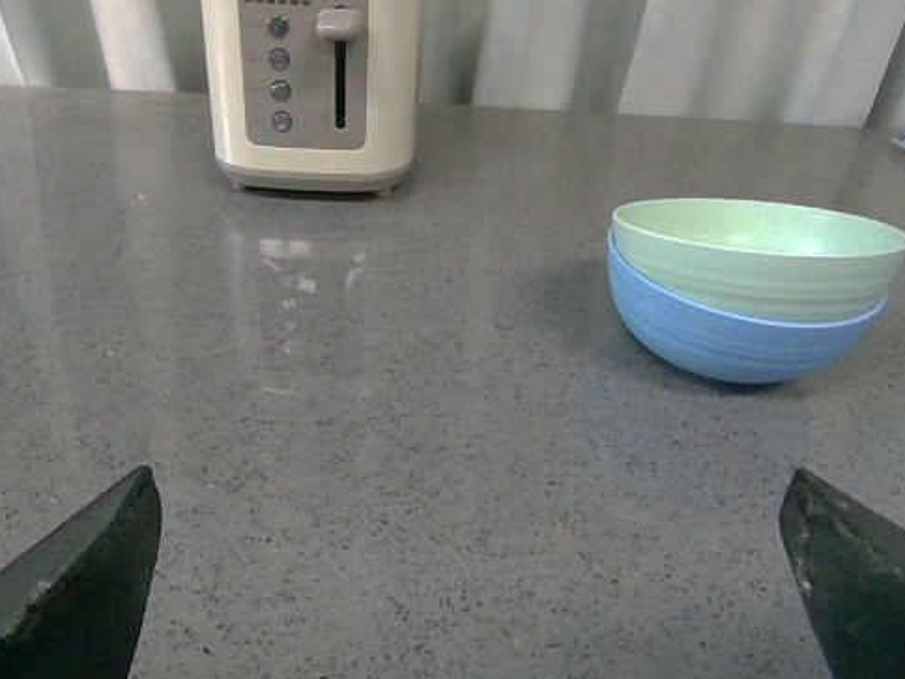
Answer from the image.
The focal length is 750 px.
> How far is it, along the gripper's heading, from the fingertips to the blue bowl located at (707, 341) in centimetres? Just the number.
21.7
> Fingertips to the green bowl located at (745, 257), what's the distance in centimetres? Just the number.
26.0
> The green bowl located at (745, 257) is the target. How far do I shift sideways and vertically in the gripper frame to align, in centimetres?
right by 14.0 / down by 5.8
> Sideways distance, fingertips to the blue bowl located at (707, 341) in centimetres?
right by 13.5
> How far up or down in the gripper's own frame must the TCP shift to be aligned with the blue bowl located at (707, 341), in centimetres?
down by 10.2
